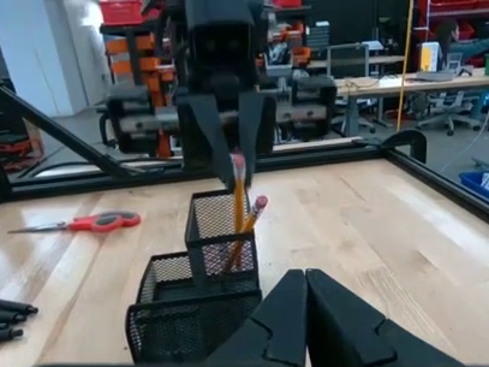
the orange pencil at 237,250 horizontal side vs hand	left
fingertips to the organizer at 162,326	187 mm
the orange pencil at 237,250 depth value	304 mm
